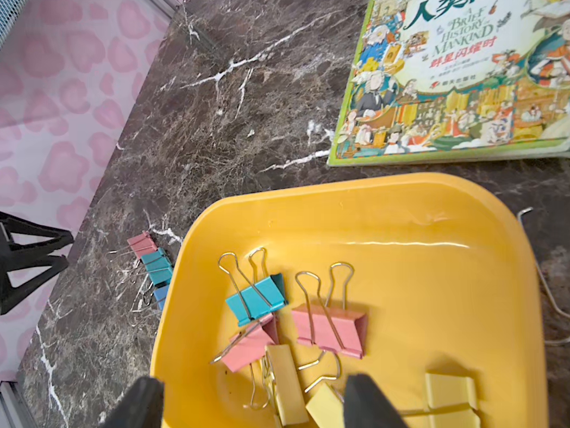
In this photo, the way the picture book must go, left or right, to reach the pink binder clip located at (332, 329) is left.
Sliding the picture book over to the pink binder clip would move it in the image in this vertical direction: down.
